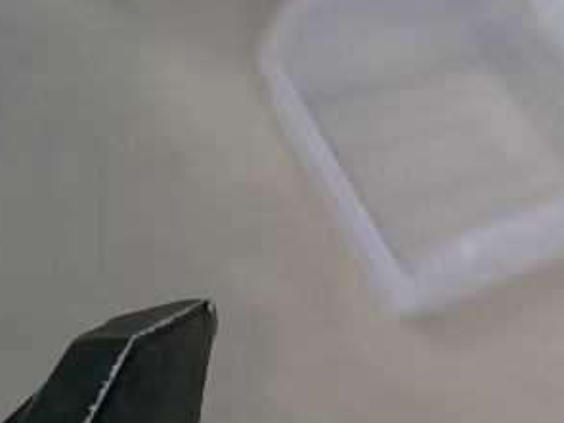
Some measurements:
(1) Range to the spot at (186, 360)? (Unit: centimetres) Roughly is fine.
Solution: About 9cm from the camera.
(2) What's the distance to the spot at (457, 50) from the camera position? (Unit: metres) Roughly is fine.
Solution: Somewhere near 0.30m.
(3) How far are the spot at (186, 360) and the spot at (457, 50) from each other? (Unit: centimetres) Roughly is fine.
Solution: The distance is about 24cm.
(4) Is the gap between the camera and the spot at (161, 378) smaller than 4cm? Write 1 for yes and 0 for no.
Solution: 0
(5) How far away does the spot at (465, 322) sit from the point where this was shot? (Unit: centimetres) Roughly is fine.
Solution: The spot at (465, 322) sits about 22cm away.
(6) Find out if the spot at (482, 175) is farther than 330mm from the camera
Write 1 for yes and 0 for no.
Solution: 0
